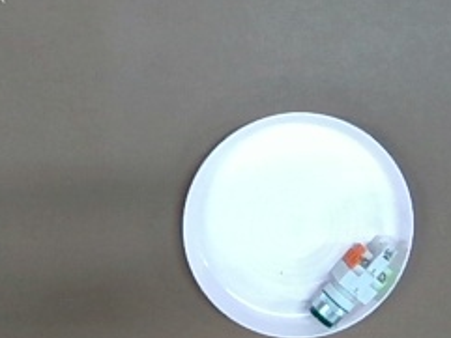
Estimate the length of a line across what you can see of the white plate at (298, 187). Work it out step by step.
Actual span ~ 18.4 cm
Edges: (184, 225), (412, 225)
Apparent span = 412 - 184 = 228 px
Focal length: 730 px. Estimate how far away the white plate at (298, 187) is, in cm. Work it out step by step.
Depth = focal length * actual span / apparent span = 730 * 18.4 / 228 = 58.9 cm
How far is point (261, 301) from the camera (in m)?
0.603
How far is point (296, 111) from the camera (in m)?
0.585
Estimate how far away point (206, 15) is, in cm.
57.5
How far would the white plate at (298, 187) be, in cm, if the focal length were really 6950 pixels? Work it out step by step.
Depth = focal length * actual span / apparent span = 6950 * 18.4 / 228 = 560.9 cm
